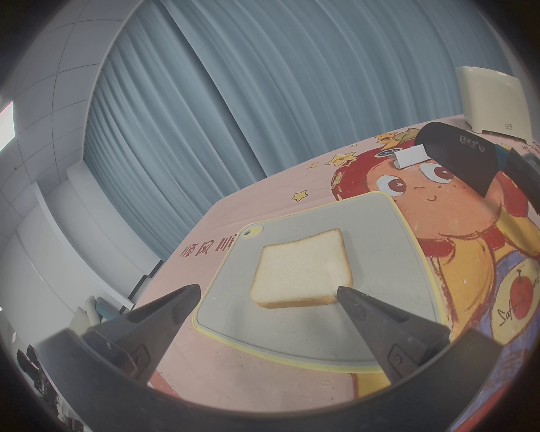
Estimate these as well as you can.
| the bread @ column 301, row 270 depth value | 14 centimeters. |
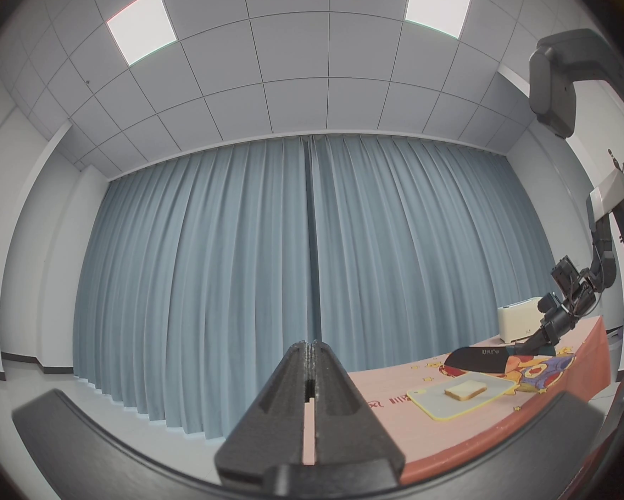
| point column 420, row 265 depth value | 133 centimeters. |
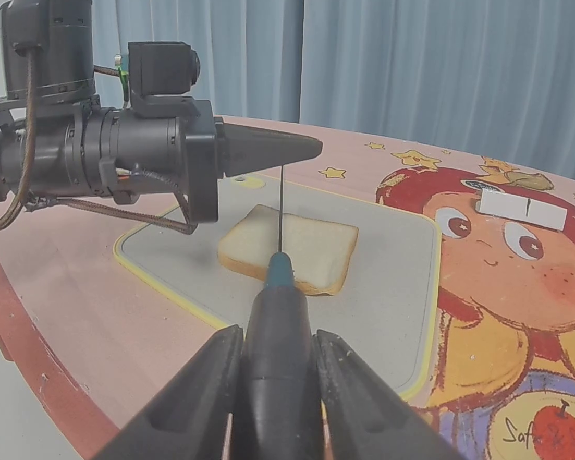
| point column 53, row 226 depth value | 24 centimeters. |
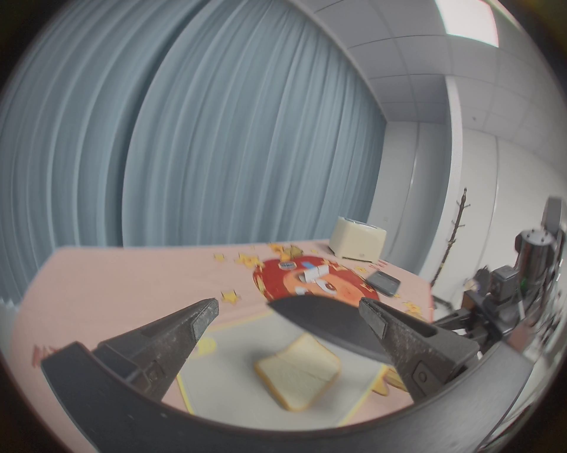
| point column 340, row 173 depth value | 165 centimeters. |
